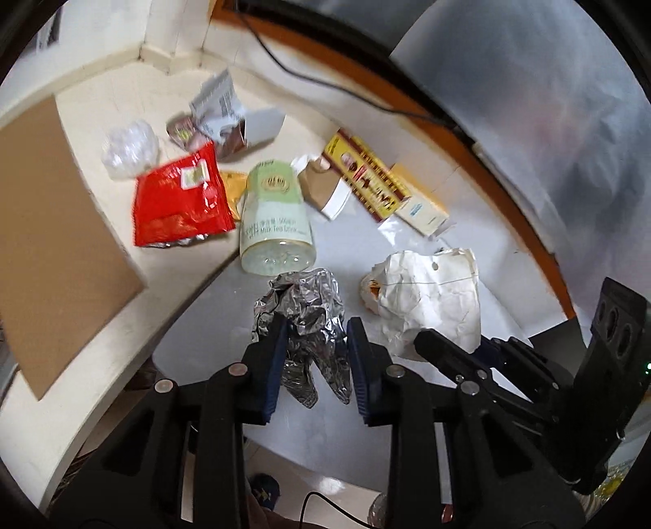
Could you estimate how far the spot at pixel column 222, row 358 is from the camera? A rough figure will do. 181 mm.
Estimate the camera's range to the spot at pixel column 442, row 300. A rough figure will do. 144 mm.
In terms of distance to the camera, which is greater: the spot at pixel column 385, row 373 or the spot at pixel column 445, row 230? The spot at pixel column 445, row 230.
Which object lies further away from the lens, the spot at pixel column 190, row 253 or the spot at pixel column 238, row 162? The spot at pixel column 238, row 162.
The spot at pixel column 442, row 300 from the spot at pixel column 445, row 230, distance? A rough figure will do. 288 mm.
